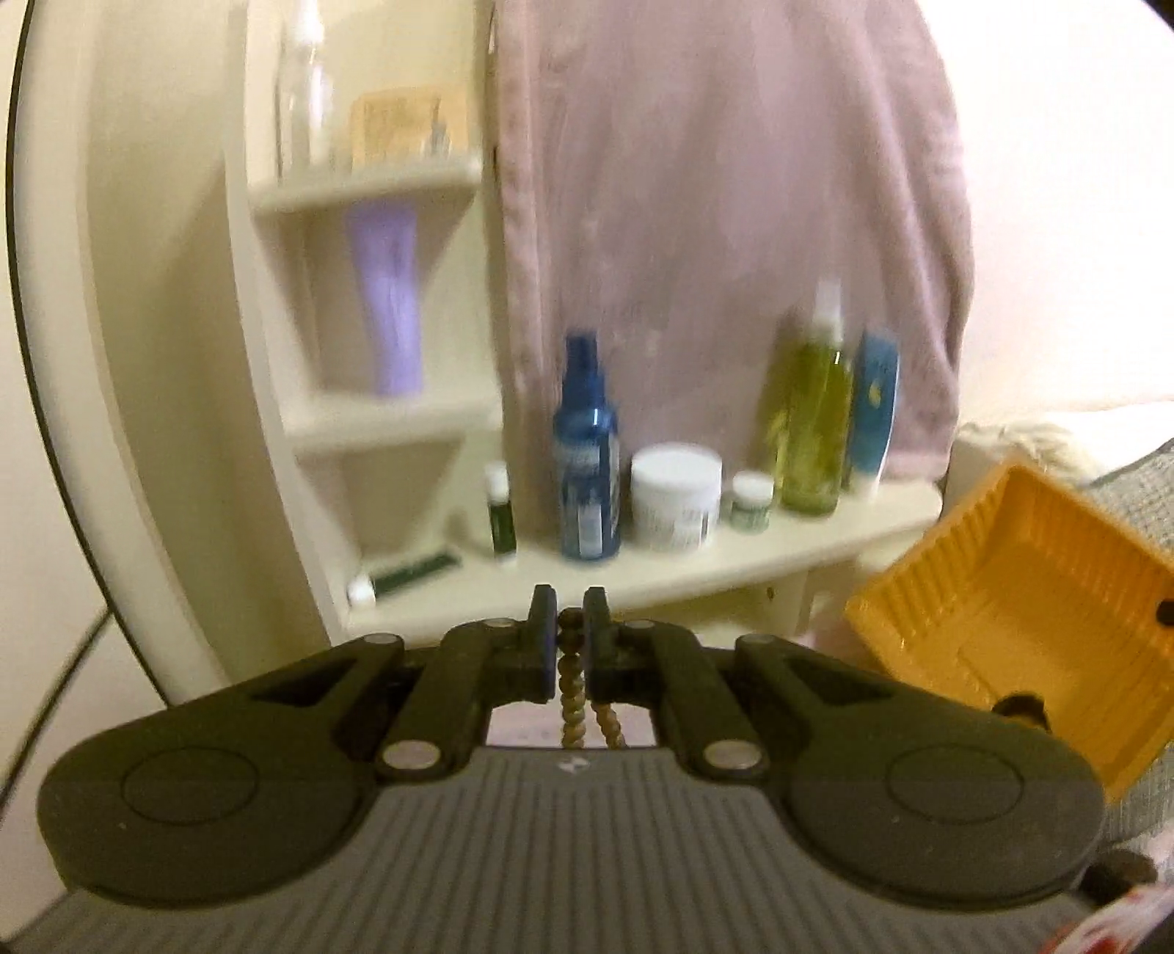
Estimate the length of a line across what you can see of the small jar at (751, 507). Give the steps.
Physical size ≈ 4.7 cm
Edge pixels: (750, 533), (753, 471)
Apparent size = √((753 - 750)² + (533 - 471)²) = 62 px
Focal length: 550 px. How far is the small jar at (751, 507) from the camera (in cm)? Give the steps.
Depth = focal length · physical size / apparent size = 550 · 4.7 / 62 = 41.7 cm
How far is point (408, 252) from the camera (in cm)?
27.8
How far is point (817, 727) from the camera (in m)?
0.061
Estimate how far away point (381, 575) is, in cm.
34.2
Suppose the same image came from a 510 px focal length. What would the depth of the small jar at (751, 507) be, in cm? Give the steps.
Depth = focal length · physical size / apparent size = 510 · 4.7 / 62 = 38.7 cm
